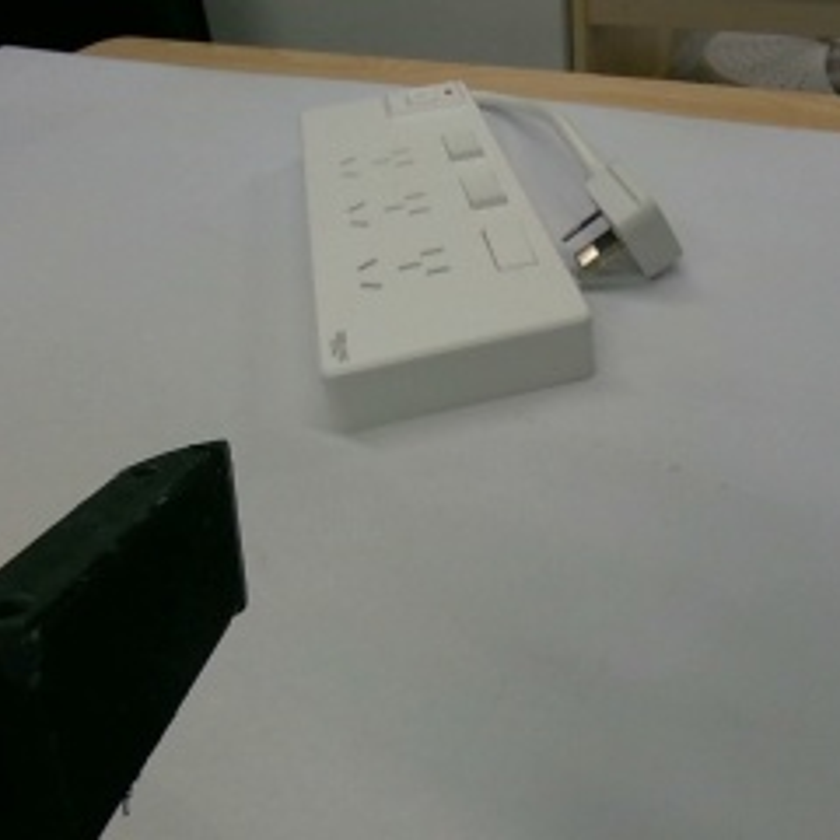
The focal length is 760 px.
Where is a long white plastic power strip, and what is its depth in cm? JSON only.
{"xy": [453, 309], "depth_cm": 24.4}
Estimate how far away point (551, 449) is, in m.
0.228
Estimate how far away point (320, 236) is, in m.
0.287
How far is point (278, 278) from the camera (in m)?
0.314
